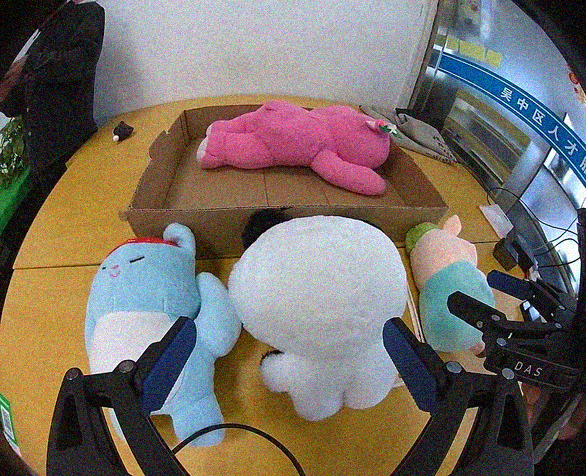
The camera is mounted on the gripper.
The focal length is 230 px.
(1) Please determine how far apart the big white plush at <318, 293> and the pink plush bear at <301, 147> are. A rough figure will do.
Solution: They're about 289 mm apart.
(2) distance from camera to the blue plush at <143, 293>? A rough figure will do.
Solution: The blue plush at <143, 293> sits about 152 mm away.
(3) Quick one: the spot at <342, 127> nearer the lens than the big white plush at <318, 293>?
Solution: no
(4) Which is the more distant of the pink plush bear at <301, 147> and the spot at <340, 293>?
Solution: Farther: the pink plush bear at <301, 147>
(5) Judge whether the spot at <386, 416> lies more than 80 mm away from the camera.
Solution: yes
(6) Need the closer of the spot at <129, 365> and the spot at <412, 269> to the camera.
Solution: It's the spot at <129, 365>.
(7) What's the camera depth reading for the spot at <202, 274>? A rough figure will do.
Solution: Roughly 217 mm from the viewpoint.
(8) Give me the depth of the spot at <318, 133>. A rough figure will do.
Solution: Looks like 351 mm.
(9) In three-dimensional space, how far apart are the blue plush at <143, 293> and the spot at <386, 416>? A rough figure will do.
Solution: Around 274 mm.
